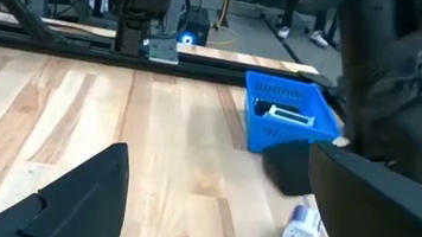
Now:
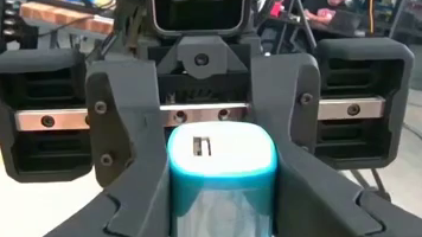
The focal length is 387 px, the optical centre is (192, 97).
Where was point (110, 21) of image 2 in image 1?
out of view
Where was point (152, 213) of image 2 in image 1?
on the gripper
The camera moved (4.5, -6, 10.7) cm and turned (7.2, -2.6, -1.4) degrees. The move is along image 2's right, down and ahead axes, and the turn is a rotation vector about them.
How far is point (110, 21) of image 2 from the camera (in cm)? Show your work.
Match in image 1: out of view, so can't triangulate
Estimated depth ≈ 149.1 cm
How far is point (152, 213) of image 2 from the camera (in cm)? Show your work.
Match in image 1: it moves with the camera, so can't triangulate
Estimated depth ≈ 7.2 cm
